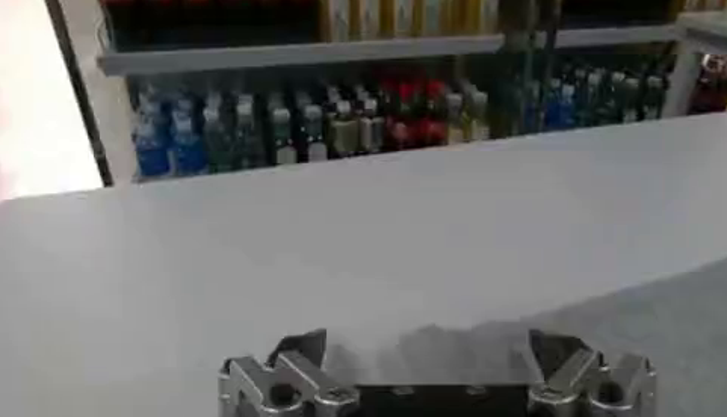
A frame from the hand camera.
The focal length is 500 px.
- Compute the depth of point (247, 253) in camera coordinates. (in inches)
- That's 11.8 in.
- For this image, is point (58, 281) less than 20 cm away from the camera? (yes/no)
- No
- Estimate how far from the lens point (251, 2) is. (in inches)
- Point (251, 2) sits about 41.2 in away.
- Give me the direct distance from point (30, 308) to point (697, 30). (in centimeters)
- I get 134.2 cm.
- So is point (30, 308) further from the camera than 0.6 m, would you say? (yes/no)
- No
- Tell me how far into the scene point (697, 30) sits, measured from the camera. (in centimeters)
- Roughly 109.9 cm from the viewpoint.
